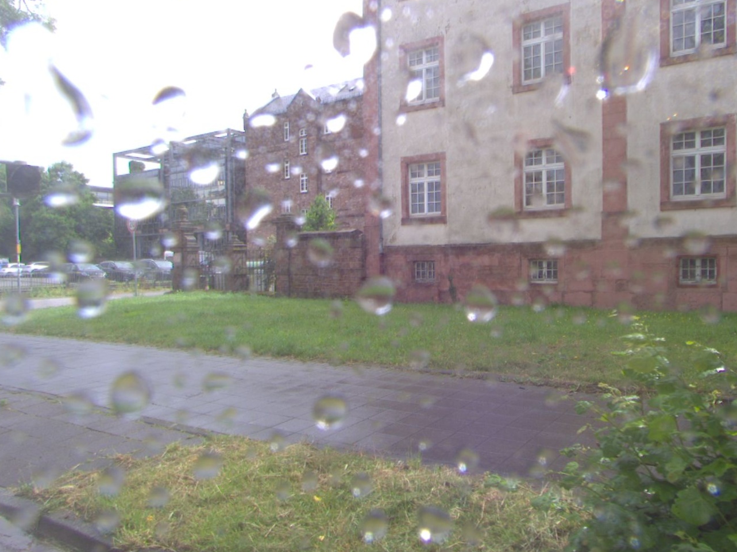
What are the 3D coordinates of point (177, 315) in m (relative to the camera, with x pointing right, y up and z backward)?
(-4.24, -0.86, -13.06)

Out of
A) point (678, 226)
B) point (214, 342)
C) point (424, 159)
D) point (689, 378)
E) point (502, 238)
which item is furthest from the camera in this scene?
point (424, 159)

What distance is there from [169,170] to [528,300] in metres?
72.7

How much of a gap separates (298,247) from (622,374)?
50.0ft

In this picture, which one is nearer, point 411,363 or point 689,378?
point 689,378

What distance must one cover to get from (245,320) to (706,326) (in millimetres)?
8661

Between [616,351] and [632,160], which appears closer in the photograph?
[616,351]

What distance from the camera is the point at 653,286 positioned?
13.1 m

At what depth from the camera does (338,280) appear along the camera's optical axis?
1878 cm

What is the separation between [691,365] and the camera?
588 cm

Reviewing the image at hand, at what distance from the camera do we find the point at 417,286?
56.3ft

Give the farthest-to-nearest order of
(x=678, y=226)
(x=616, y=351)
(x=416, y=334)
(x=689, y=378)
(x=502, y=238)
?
(x=502, y=238) > (x=678, y=226) > (x=416, y=334) > (x=616, y=351) > (x=689, y=378)

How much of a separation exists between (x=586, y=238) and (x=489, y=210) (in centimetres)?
288

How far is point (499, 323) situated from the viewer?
9.52 meters

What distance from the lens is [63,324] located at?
13087mm

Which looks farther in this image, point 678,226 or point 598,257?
point 598,257

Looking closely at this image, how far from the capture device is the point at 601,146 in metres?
13.8

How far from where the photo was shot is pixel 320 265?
63.4 ft

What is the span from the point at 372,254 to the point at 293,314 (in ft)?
19.7

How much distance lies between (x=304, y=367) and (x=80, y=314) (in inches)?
392

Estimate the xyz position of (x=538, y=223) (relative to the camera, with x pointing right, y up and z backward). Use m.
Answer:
(4.59, 1.36, -14.84)

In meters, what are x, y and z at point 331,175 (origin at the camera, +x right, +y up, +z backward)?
(-3.84, 10.20, -59.90)

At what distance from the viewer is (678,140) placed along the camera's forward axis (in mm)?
12867
